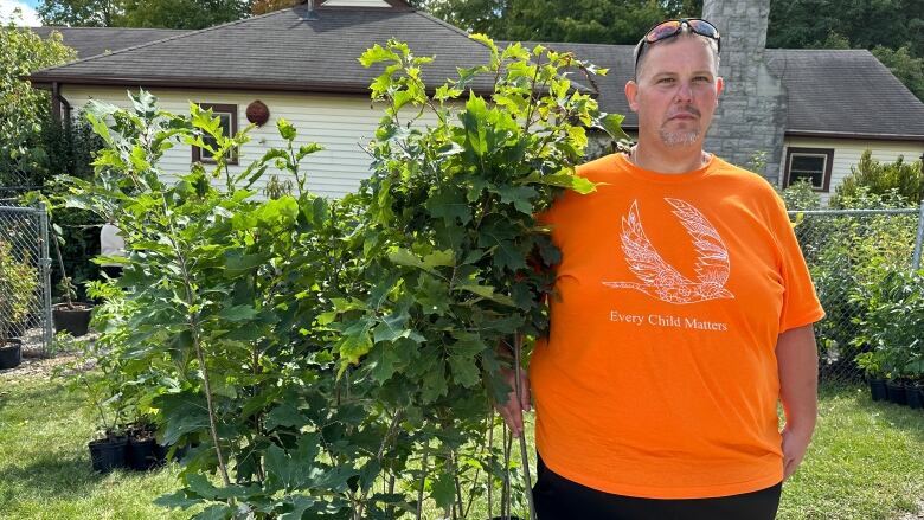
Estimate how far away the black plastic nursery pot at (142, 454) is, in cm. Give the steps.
Edge pixels: (127, 454), (161, 454)
Physical size ≈ 22.8 cm
Size in pixels = 161 − 127 = 34 px
Focal length ≈ 700 px
Depth = focal length × physical size ÷ size in pixels = 700 × 22.8 ÷ 34 = 469.4 cm
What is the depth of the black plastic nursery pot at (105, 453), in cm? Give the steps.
Edge pixels: (89, 455), (127, 455)
Physical size ≈ 24.5 cm
Size in pixels = 127 − 89 = 38 px
Depth = focal length × physical size ÷ size in pixels = 700 × 24.5 ÷ 38 = 451.3 cm
